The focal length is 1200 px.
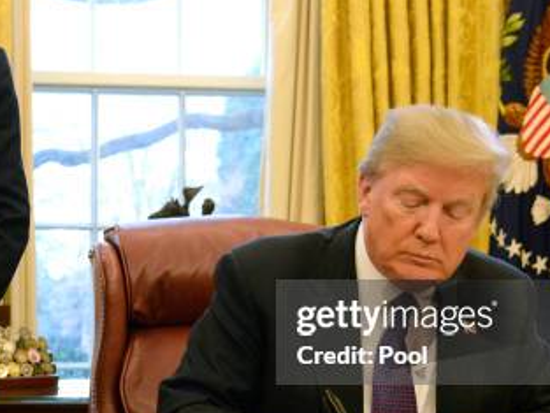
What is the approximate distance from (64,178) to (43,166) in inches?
3.4

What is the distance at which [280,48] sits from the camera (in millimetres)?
4145

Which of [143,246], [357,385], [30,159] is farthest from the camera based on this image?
[30,159]

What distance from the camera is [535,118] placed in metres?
3.90

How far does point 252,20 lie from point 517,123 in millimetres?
1068

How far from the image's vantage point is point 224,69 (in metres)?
4.39

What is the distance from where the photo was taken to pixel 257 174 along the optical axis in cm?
438

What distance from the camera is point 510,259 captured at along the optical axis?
3953mm

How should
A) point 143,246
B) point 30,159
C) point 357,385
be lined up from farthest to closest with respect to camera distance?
point 30,159, point 143,246, point 357,385

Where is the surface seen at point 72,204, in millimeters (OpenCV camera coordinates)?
(-720, -6, 4253)

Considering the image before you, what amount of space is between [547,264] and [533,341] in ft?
6.66

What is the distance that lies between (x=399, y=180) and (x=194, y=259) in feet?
2.61

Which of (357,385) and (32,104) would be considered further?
(32,104)

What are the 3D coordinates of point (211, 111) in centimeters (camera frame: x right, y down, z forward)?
(-23, -35, 438)

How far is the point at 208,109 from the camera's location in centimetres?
438

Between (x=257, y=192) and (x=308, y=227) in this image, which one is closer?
(x=308, y=227)

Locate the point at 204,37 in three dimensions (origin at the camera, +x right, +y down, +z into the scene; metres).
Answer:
(-0.26, -0.62, 4.40)

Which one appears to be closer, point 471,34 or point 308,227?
point 308,227

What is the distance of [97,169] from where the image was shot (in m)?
4.29

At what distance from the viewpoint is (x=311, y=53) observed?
4.18 meters

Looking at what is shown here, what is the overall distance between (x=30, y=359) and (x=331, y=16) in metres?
1.54

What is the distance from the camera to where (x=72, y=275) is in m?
4.24

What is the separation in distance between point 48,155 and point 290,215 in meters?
0.89
